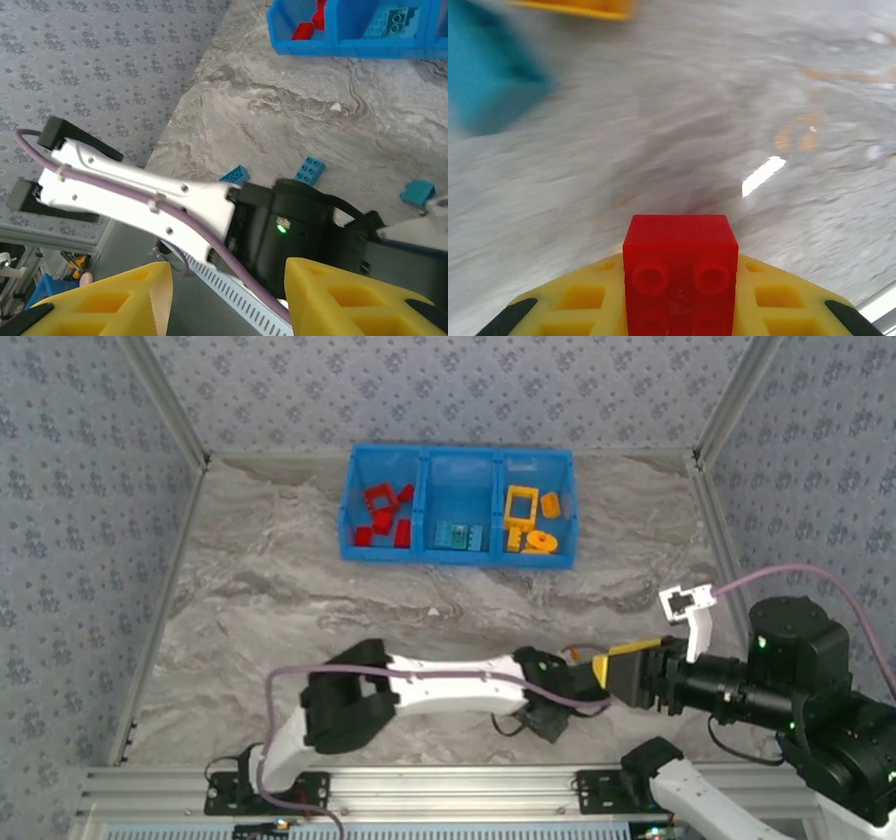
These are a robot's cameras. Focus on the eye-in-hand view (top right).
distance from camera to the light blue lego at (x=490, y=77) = 7.2 centimetres.
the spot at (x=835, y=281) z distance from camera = 11.7 centimetres.
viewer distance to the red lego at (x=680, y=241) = 7.5 centimetres.
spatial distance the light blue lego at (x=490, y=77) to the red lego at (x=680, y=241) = 6.7 centimetres.
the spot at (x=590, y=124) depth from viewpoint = 10.3 centimetres.
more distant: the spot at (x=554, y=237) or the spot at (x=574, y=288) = The spot at (x=554, y=237).
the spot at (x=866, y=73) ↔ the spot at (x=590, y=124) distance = 10.3 centimetres.
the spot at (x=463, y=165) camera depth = 10.6 centimetres.
